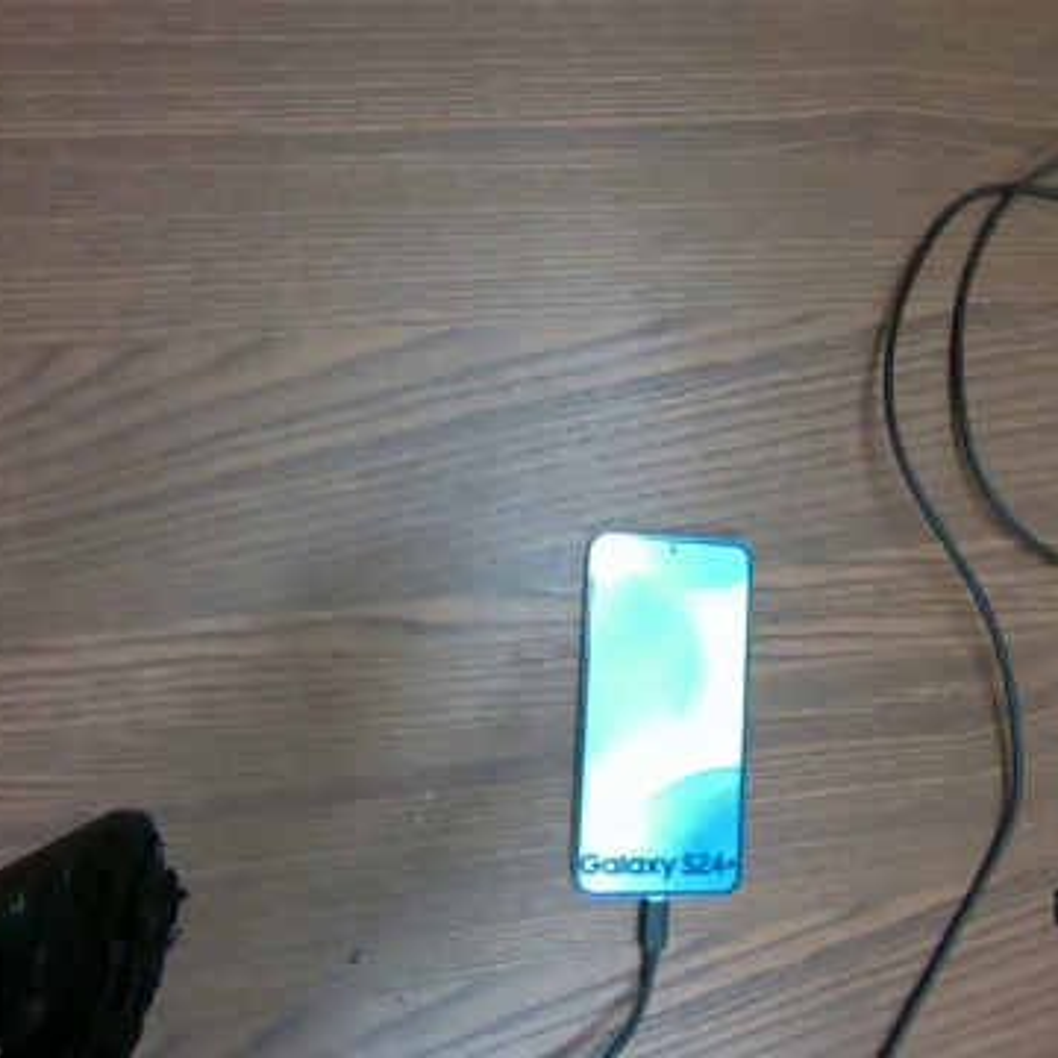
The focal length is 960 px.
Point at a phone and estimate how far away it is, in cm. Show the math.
Pixel: (668, 583)
Edges: (656, 894), (670, 538)
Size in the image = √((670 − 656)² + (894 − 538)²) = 356 px
Real size ≈ 15.7 cm
Distance from the camera = focal length × real size ÷ size in the image = 960 × 15.7 ÷ 356 = 42.3 cm
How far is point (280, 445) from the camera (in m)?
0.410
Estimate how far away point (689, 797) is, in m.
0.428
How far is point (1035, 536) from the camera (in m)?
0.482
